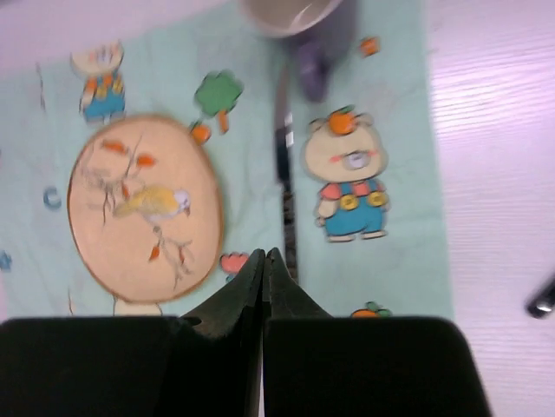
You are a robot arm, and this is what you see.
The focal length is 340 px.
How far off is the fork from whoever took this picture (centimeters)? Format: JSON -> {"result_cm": null}
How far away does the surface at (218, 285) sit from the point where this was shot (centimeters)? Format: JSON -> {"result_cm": 36.1}
